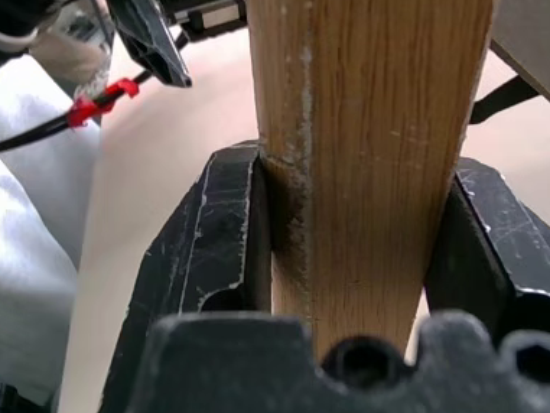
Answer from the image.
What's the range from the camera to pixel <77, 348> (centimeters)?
33.0 centimeters
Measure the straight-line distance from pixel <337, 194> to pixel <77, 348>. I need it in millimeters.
290 millimeters
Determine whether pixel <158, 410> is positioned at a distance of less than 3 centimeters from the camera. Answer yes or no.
no
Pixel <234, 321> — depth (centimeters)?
6.3 centimeters
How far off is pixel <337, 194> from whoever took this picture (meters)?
0.079 meters
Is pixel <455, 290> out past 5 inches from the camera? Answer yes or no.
no
